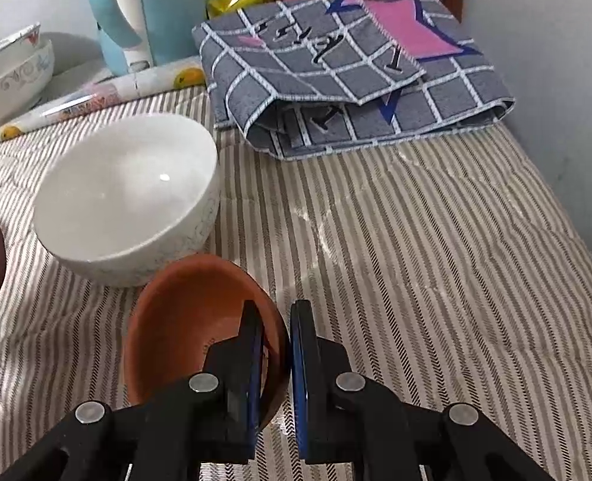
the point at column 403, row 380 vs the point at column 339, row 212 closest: The point at column 403, row 380.
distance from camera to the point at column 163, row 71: 33.8 centimeters.
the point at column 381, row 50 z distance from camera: 29.4 centimeters.
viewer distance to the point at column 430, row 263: 21.6 centimeters.
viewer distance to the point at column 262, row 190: 26.0 centimeters.
